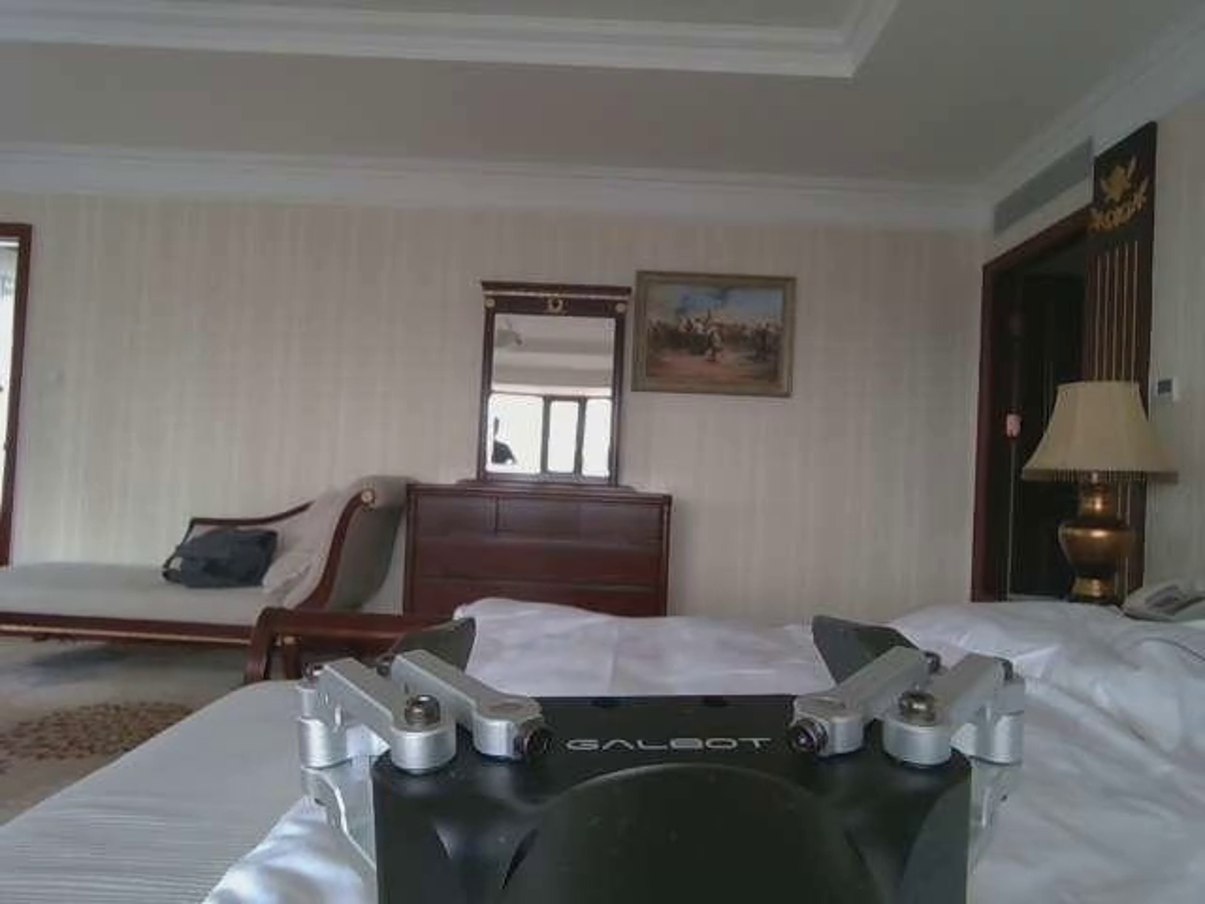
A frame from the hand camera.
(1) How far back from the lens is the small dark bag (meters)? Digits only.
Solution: 3.1
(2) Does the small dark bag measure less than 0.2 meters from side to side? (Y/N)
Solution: N
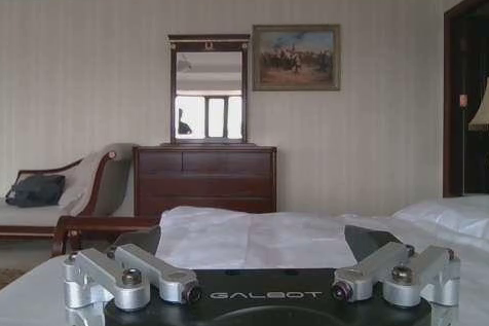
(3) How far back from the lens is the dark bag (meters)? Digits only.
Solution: 3.2
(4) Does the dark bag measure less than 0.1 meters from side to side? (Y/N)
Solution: N
